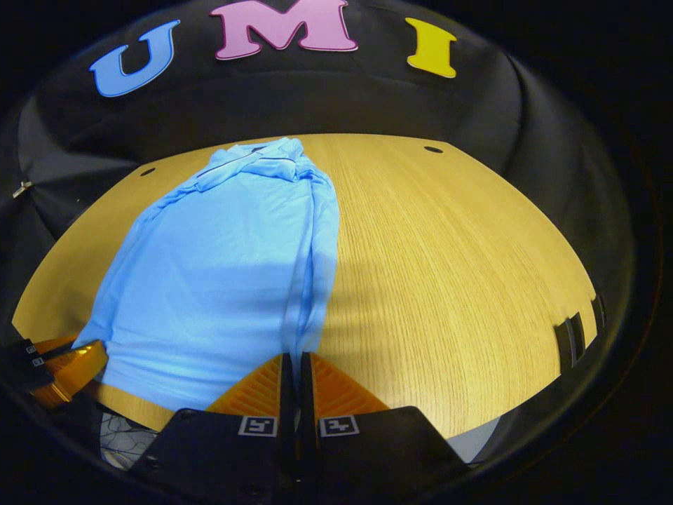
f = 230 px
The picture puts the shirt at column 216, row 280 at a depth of 18.5 centimeters.
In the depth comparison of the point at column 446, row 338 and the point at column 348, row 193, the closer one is the point at column 446, row 338.
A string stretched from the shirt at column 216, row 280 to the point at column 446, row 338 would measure 21.1 centimeters.
